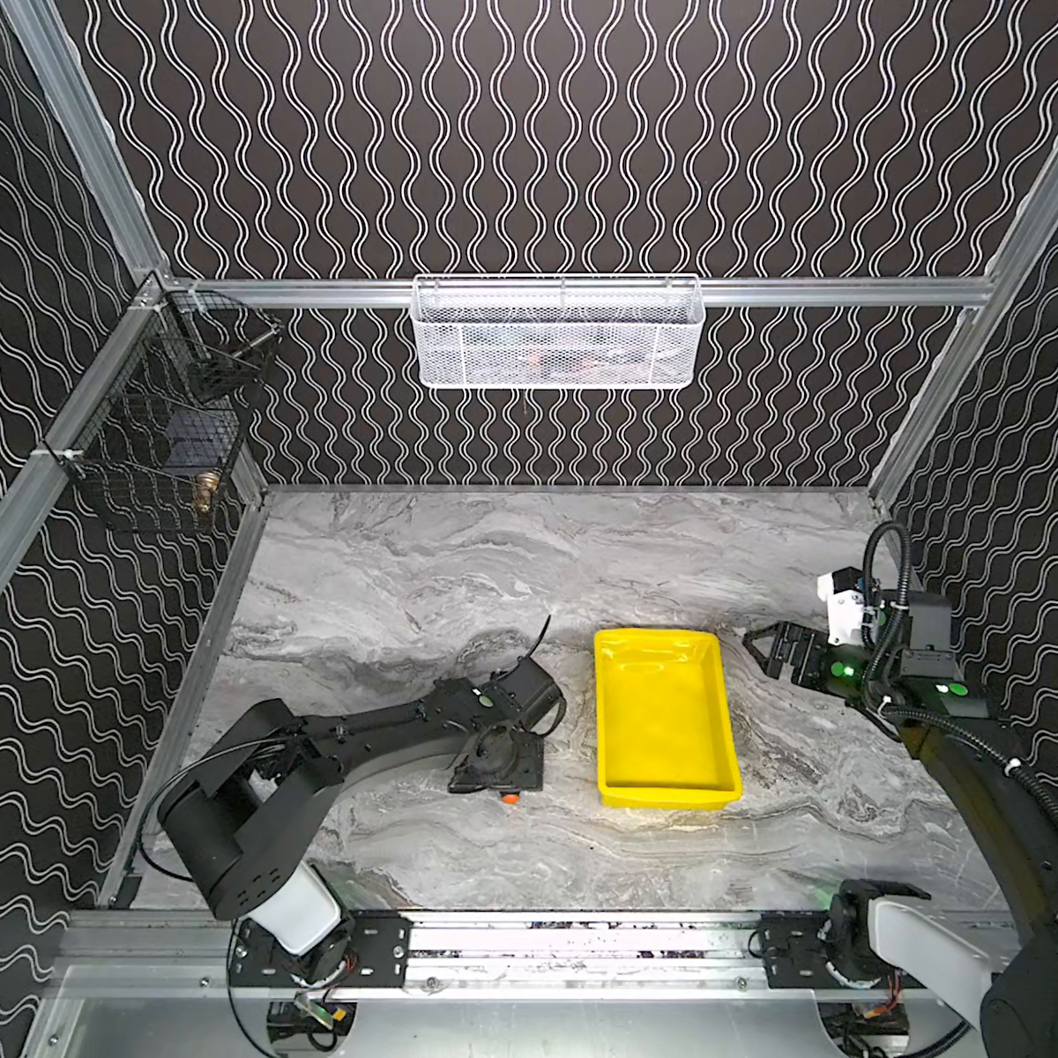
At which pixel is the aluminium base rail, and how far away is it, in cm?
(502, 967), 75.1 cm
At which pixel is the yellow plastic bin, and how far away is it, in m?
(668, 735), 0.905 m
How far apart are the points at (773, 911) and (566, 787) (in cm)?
28.6
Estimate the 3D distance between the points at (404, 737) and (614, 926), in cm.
43.1
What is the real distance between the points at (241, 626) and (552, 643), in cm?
49.3
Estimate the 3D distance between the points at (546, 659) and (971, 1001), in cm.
62.8
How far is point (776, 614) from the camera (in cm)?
106.0
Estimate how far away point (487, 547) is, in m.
1.148
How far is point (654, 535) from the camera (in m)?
1.166
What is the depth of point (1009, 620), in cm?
92.7
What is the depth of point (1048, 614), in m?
0.853
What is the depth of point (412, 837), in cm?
84.9
